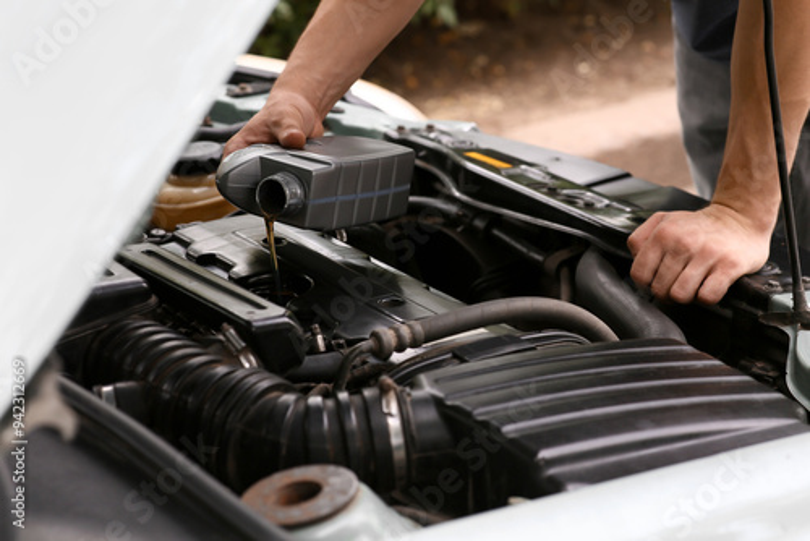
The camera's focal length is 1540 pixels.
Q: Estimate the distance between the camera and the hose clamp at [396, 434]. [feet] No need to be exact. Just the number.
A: 4
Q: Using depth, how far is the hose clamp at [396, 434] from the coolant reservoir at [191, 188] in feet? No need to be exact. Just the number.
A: 2
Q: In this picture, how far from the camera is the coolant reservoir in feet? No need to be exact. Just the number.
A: 6
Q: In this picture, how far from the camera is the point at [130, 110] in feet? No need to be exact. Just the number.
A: 3
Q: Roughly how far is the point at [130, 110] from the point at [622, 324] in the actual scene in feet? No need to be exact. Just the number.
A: 2
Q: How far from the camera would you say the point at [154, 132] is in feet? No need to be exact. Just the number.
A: 3
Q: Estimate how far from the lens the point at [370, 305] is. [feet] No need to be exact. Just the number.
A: 5
